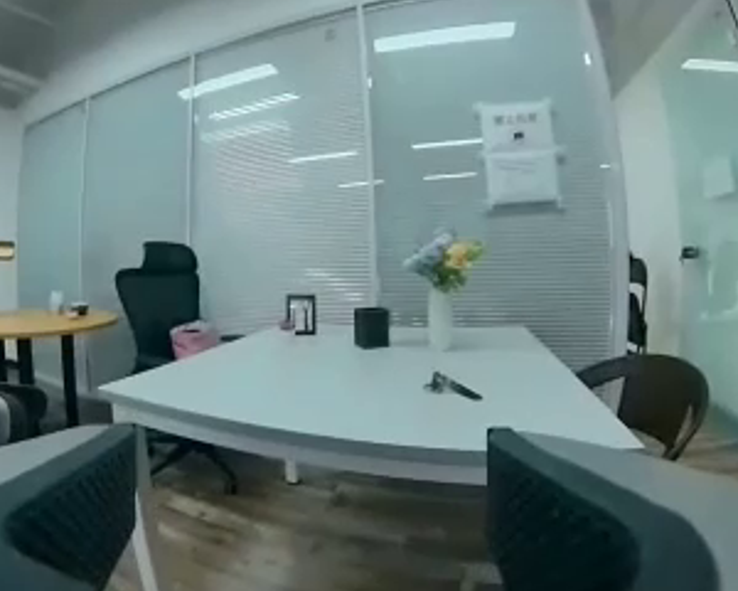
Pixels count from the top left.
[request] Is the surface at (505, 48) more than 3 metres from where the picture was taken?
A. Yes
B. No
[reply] B
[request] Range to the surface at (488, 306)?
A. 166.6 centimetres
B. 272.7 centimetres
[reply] A
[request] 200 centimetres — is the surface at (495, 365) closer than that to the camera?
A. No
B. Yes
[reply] B
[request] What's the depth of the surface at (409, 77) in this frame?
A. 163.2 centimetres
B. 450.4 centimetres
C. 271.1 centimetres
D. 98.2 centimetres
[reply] A
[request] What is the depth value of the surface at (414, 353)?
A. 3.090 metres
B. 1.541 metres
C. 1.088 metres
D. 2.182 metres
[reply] C
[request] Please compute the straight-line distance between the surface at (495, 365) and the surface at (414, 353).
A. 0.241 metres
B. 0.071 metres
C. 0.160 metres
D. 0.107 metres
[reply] A
